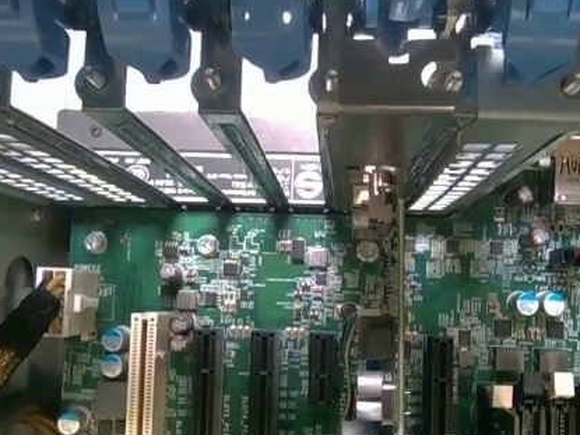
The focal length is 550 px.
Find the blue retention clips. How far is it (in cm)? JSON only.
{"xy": [281, 0], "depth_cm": 7.9}
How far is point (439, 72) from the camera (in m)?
0.092
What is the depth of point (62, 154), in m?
0.128
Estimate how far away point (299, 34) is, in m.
0.083
